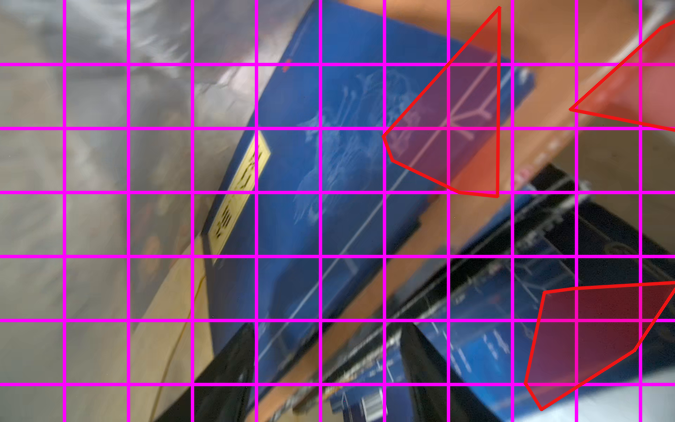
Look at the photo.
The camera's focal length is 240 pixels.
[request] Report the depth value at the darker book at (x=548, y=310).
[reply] 112 mm
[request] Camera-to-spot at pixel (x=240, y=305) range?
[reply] 133 mm
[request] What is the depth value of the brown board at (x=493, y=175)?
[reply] 60 mm
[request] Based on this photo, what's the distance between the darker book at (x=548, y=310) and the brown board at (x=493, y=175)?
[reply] 97 mm
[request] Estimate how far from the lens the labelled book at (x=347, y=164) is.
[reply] 92 mm
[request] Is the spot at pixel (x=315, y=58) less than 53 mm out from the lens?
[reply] no
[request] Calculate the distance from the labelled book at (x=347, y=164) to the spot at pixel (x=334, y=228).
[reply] 24 mm
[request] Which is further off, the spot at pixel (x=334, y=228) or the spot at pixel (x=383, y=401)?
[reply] the spot at pixel (x=383, y=401)
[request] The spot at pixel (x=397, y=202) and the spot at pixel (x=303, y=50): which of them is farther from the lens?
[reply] the spot at pixel (x=303, y=50)
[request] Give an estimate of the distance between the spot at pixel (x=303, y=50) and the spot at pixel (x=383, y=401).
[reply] 222 mm
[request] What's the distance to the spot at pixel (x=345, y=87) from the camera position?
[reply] 101 mm
